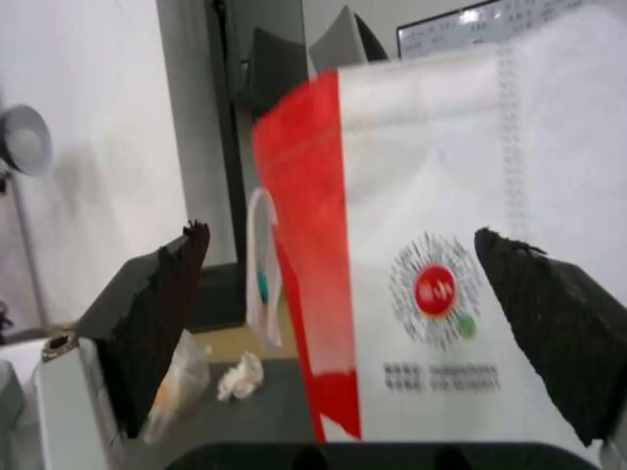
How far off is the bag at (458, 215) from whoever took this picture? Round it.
From the lens, the bag at (458, 215) is about 7 in away.
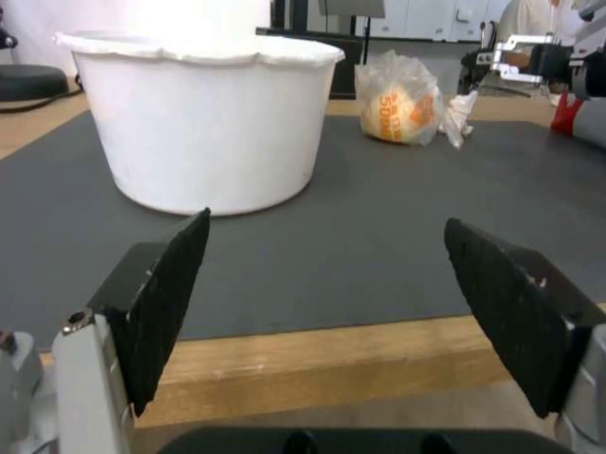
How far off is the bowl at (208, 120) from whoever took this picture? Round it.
From the lens, the bowl at (208, 120) is about 7 in away.
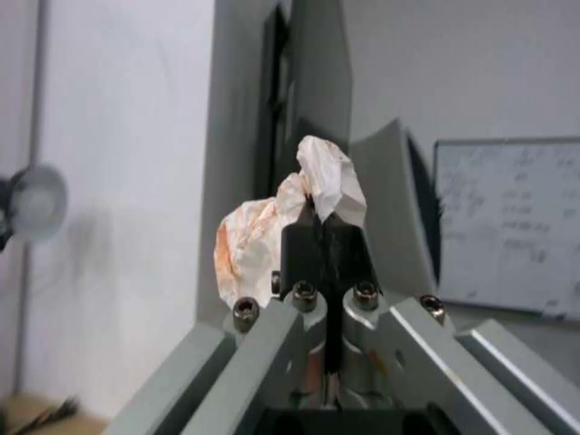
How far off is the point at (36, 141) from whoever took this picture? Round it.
From the lens, the point at (36, 141) is about 31 in away.
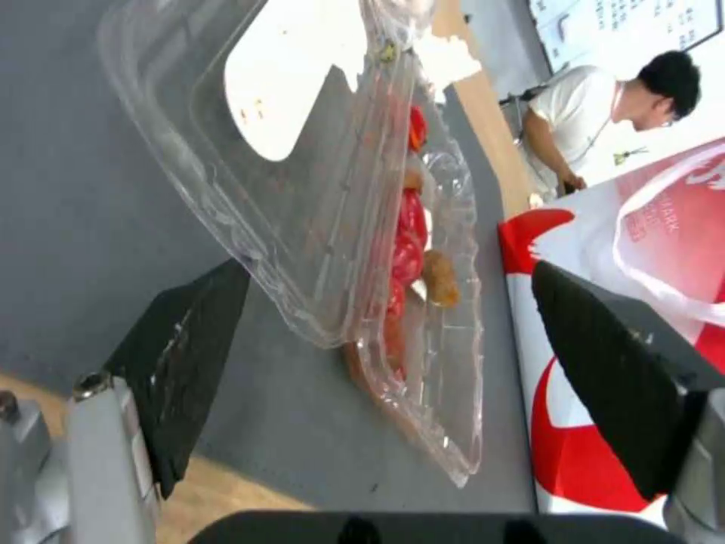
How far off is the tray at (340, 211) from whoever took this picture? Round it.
From the lens, the tray at (340, 211) is about 7 in away.
